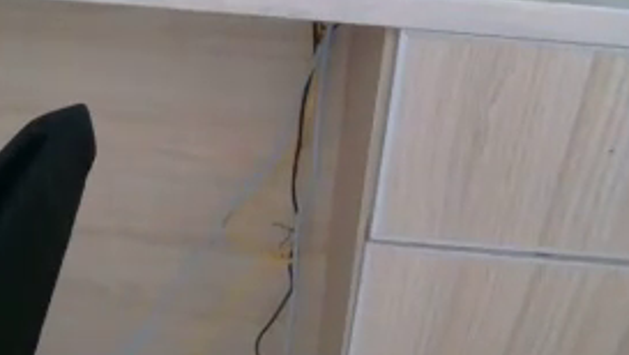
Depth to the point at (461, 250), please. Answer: 16.8 in
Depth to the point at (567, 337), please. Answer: 18.4 in
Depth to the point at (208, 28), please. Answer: 33.9 in
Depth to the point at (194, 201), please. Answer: 40.4 in
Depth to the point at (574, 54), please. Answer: 13.5 in
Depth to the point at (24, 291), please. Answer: 4.1 in
